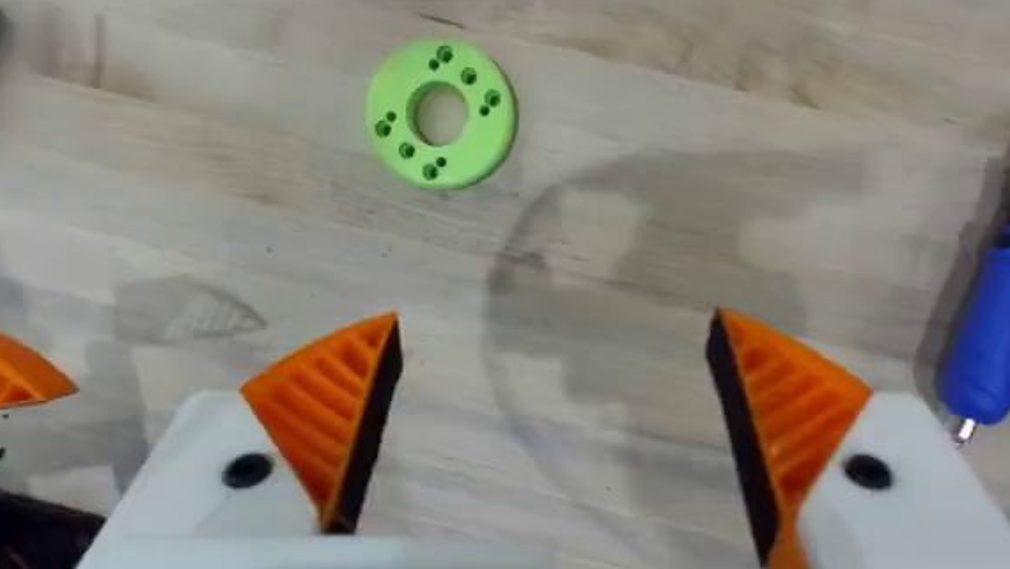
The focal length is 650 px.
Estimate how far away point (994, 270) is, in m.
0.373
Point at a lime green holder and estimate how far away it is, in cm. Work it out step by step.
Position in the image: (433, 62)
Edges: (367, 115), (516, 115)
Size in pixels = 516 - 367 = 149 px
Real size ≈ 8.9 cm
Distance from the camera = focal length × real size / size in pixels = 650 × 8.9 / 149 = 38.8 cm
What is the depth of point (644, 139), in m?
0.402
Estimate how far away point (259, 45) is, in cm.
40.7
